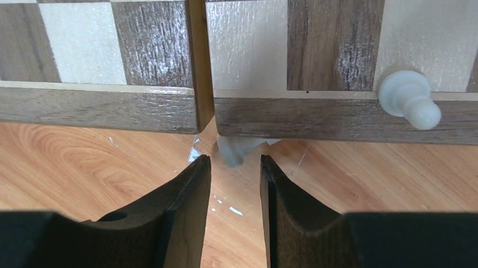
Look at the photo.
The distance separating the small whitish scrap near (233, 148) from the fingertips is 0.8 centimetres.
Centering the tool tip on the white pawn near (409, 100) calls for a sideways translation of 5.4 centimetres right.
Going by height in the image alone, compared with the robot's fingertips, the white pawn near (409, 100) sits higher.
